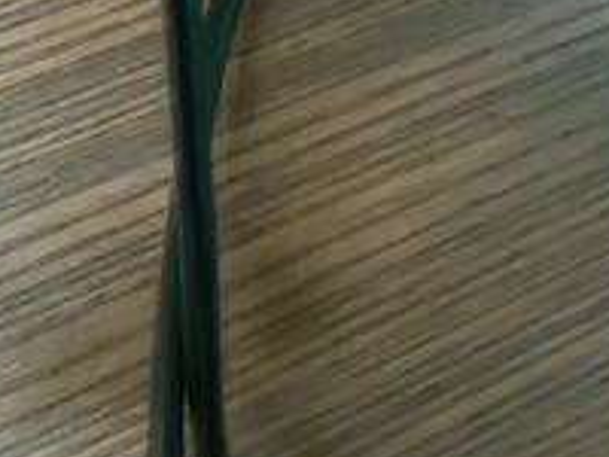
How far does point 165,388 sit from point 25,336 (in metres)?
0.017

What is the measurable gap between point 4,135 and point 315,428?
0.052 meters

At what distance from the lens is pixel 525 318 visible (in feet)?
0.427

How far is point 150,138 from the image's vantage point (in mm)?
116

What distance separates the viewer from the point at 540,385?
0.431 ft

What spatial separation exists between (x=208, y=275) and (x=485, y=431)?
4.2 cm

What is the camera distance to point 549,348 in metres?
0.131

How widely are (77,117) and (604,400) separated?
0.078 meters

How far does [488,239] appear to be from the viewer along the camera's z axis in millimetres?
128

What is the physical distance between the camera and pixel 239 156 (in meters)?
0.119

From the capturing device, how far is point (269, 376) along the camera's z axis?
0.402ft

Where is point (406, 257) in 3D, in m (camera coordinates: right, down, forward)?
(0.013, 0.004, 0.125)

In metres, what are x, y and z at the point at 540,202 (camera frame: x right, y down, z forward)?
(0.031, -0.003, 0.129)

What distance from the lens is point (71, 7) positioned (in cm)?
11.2

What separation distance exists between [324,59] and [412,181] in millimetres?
19

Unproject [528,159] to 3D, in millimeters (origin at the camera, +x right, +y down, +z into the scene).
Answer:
(29, -9, 128)

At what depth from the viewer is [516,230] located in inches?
5.05
